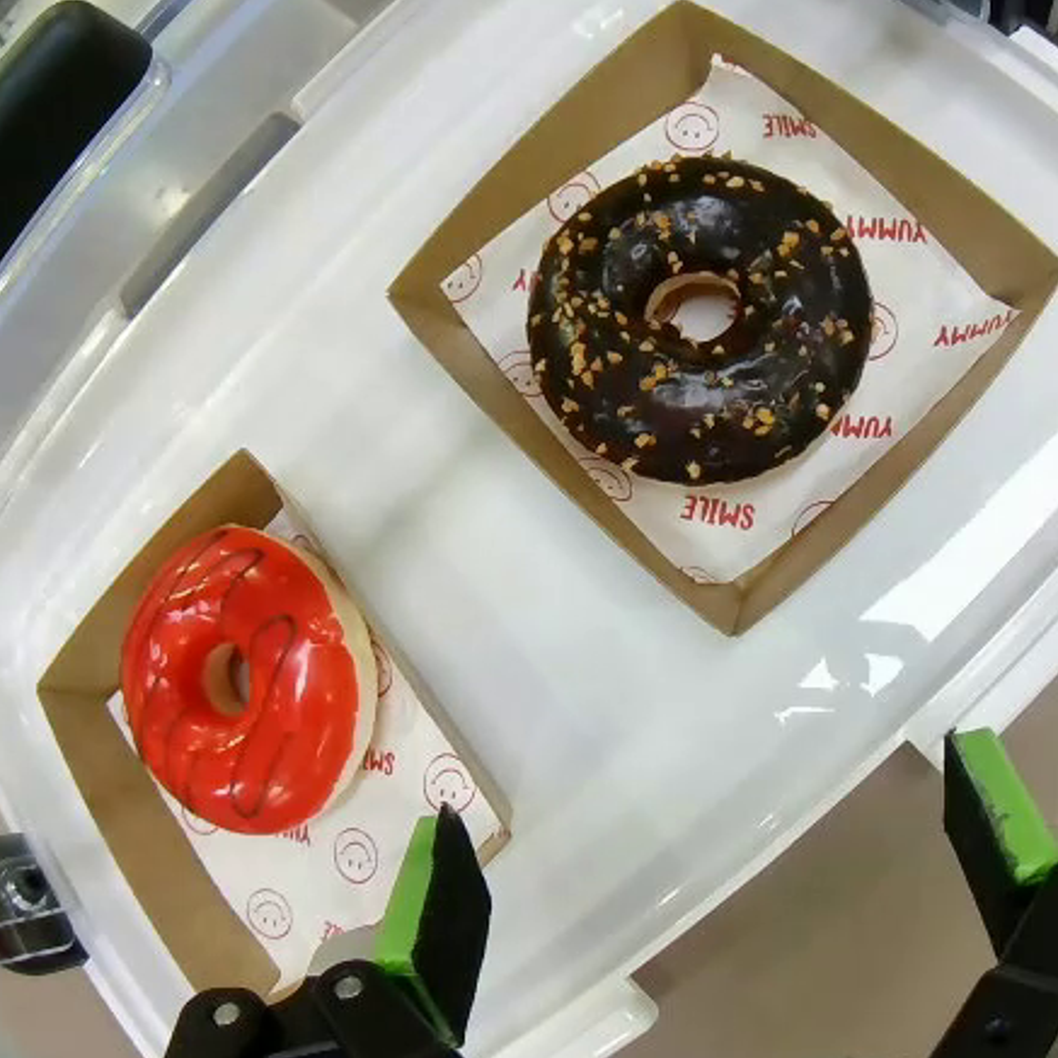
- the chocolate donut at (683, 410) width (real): 91 millimeters
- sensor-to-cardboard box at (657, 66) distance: 247 millimeters
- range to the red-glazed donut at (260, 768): 235 millimeters
